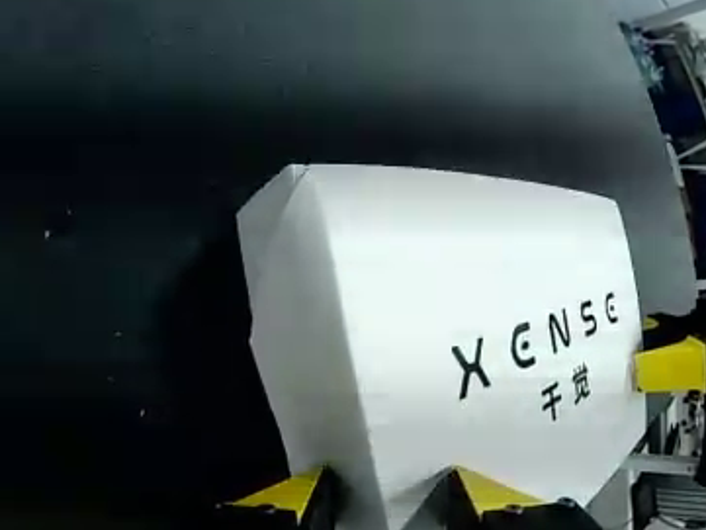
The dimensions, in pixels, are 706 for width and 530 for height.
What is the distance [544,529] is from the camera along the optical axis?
65mm

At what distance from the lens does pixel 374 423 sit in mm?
94

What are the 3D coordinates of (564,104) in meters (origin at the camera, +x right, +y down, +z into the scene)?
(0.161, -0.133, 0.279)

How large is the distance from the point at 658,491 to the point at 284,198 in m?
2.050

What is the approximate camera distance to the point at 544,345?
0.439 ft

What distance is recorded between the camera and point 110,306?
0.327 ft

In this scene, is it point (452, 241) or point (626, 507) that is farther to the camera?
point (626, 507)

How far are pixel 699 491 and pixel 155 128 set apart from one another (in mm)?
2059

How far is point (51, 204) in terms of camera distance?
0.095 meters

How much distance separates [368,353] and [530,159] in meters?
0.186

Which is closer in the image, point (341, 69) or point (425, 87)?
point (341, 69)

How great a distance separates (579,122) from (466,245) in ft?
0.832

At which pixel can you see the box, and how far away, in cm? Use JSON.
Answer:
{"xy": [429, 353], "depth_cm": 10.6}

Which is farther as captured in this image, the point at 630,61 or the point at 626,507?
the point at 626,507

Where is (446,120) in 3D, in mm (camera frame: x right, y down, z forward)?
(44, -71, 189)

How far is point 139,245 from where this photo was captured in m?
0.107

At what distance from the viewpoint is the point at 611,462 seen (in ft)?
0.515

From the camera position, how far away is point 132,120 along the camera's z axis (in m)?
0.111
